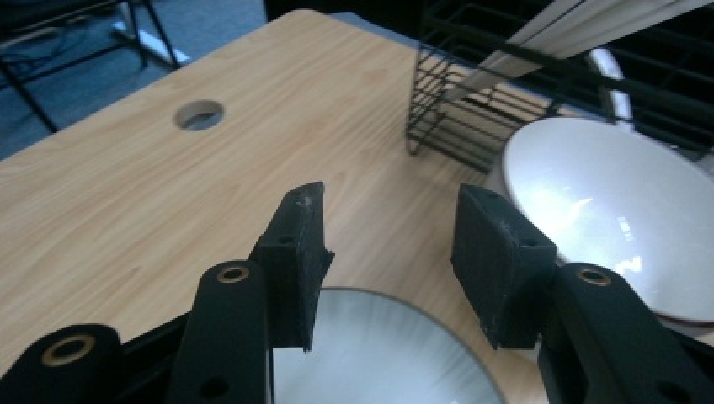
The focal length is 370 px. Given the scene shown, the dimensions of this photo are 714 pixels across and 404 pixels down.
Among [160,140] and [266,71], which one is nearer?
[160,140]

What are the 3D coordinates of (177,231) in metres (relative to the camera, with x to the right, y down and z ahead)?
(-0.140, 0.022, 0.285)

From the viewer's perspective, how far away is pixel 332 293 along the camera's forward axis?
0.215m

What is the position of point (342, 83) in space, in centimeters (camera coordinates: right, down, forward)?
(-1.6, -13.5, 41.2)

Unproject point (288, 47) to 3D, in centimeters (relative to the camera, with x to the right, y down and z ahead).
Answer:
(-8.6, -19.4, 45.6)

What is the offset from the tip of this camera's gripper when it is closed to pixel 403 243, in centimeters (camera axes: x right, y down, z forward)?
(2.6, 2.4, 17.0)

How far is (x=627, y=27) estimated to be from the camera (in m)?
0.164

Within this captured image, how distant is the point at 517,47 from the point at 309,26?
13.79 inches

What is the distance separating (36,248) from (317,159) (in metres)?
0.227

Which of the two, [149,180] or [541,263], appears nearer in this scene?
[541,263]

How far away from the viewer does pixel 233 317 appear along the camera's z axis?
60mm

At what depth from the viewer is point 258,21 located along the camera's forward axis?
69.42 inches

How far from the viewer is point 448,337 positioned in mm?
201

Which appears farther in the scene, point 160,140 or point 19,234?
point 160,140

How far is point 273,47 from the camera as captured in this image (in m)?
0.455

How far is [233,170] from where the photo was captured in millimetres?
326

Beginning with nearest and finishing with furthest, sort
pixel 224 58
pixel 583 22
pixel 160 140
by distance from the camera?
pixel 583 22 < pixel 160 140 < pixel 224 58

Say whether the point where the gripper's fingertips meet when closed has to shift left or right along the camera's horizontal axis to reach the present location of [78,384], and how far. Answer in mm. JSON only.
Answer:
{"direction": "left", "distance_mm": 47}

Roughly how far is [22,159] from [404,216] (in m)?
0.346

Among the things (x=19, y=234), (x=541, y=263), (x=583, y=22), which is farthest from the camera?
(x=19, y=234)

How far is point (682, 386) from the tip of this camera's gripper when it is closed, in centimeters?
7.6

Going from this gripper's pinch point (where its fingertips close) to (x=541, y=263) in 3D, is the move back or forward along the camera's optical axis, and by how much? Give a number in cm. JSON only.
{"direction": "back", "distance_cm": 4.1}

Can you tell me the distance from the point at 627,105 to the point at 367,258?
0.210 m

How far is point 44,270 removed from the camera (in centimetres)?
26.1

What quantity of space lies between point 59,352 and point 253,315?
0.028 metres

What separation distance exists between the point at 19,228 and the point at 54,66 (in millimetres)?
1653

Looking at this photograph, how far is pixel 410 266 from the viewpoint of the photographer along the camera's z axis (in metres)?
0.271
